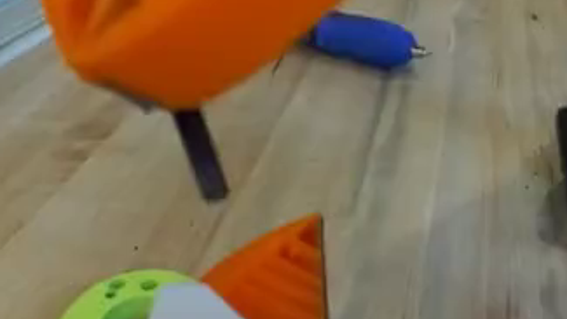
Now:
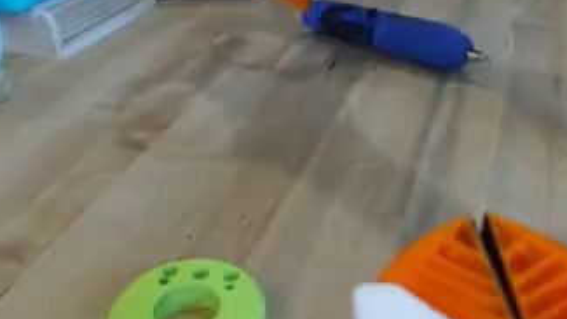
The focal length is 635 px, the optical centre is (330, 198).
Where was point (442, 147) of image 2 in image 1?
[389, 144]
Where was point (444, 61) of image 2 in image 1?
[388, 59]
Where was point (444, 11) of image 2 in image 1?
[386, 8]
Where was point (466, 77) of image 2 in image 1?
[410, 74]
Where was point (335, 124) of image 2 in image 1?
[282, 125]
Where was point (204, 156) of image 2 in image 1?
[149, 163]
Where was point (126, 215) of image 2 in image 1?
[68, 228]
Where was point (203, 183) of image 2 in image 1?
[148, 191]
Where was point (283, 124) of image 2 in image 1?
[229, 127]
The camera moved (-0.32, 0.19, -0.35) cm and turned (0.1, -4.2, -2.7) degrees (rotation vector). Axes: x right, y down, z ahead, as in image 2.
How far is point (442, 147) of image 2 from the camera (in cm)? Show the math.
Match in image 1: (389, 144)
Lens distortion: small
Corrected for the turn = (389, 144) rotated by (-0.1, 4.2, 2.7) degrees = (439, 149)
Shift in x = 439 − 442 = -3 px, too small to triangulate
Estimated depth ≈ 53.8 cm
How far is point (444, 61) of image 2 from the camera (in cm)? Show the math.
Match in image 1: (388, 59)
Lens distortion: small
Corrected for the turn = (388, 59) rotated by (-0.1, 4.2, 2.7) degrees = (442, 63)
Shift in x = 442 − 444 = -2 px, too small to triangulate
Estimated depth ≈ 63.6 cm
